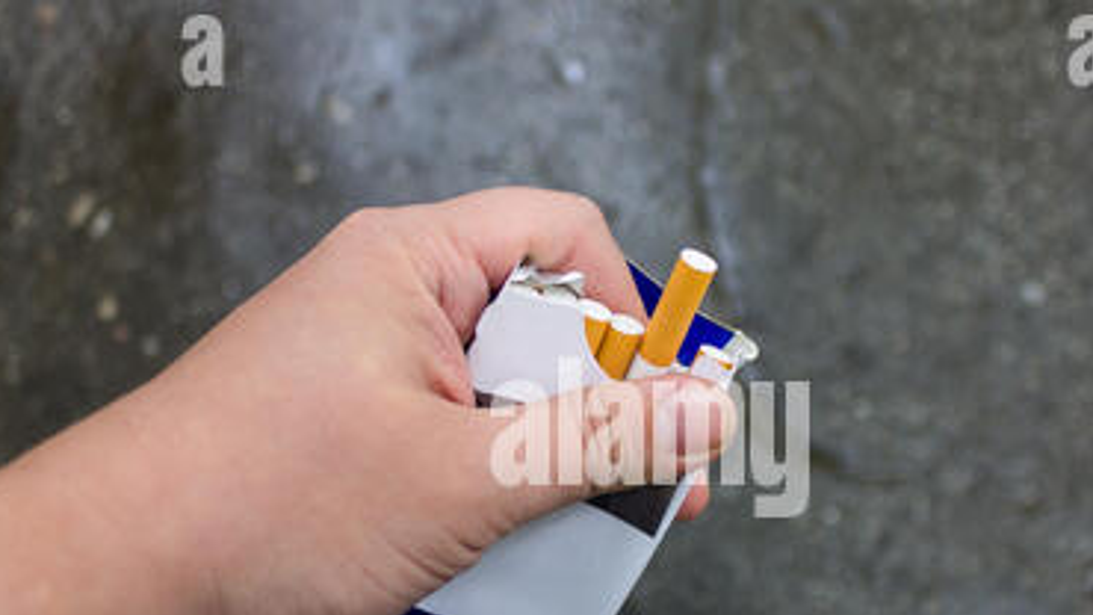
Along the viewing direction, how far away is the cigarette filter at (675, 311) in cm? No need to be exact.
30
What's the span of the cigarette filter at (675, 311) along its longest direction in cm? No need to be exact.
3
